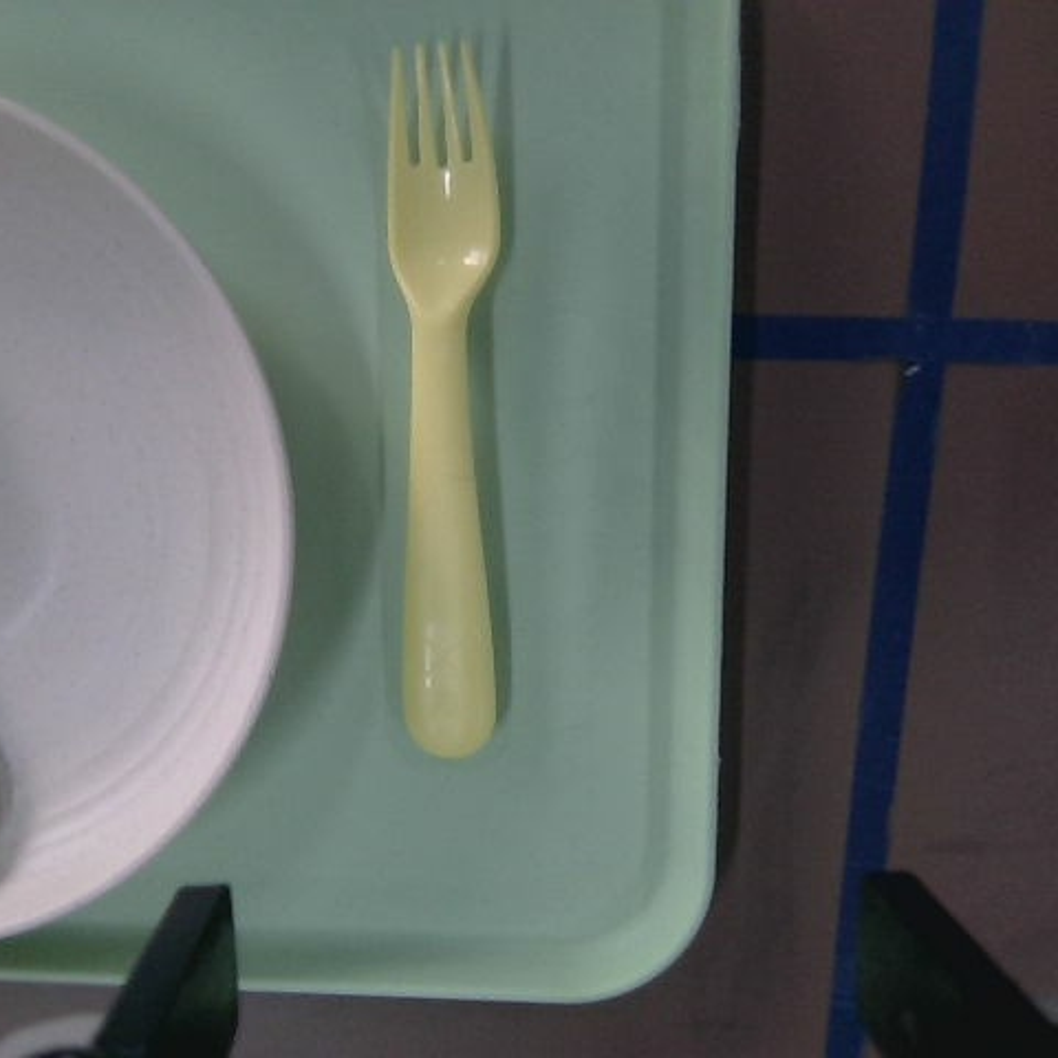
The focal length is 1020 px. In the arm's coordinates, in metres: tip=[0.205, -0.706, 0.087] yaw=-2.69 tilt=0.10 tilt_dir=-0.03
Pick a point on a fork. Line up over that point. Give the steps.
Fork: pixel (441, 188)
Going straight down, the gripper lands at: (548, 758)
Error right in the picture ~ -0.021 m
Error up in the picture ~ 0.129 m
Picture right, in the arm's axes = (cos(yaw), sin(yaw)) = (cos(-2.69), sin(-2.69)) = (-0.900, -0.436)
Picture up, in the arm's axes = (-sin(yaw), cos(yaw)) = (0.436, -0.900)
Move = error right * picture right + error up * picture up = -0.021 * (-0.900, -0.436) + 0.129 * (0.436, -0.900) = (0.075, -0.107) m
Target = tip + move = (0.205, -0.706) + (0.075, -0.107) = (0.280, -0.813) m
Length of the move = sqrt(0.075**2 + (-0.107)**2) = 0.131 m
Already lined up (within 0.02 m)? 0.131 >= 0.02, so no
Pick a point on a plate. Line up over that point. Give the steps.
Plate: pixel (109, 494)
Going straight down, the gripper lands at: (548, 758)
Error right in the picture ~ -0.101 m
Error up in the picture ~ 0.065 m
Picture right, in the arm's axes = (cos(yaw), sin(yaw)) = (cos(-2.69), sin(-2.69)) = (-0.900, -0.436)
Picture up, in the arm's axes = (-sin(yaw), cos(yaw)) = (0.436, -0.900)
Move = error right * picture right + error up * picture up = -0.101 * (-0.900, -0.436) + 0.065 * (0.436, -0.900) = (0.119, -0.014) m
Target = tip + move = (0.205, -0.706) + (0.119, -0.014) = (0.324, -0.720) m
Length of the move = sqrt(0.119**2 + (-0.014)**2) = 0.120 m
Already lined up (within 0.02 m)? 0.120 >= 0.02, so no
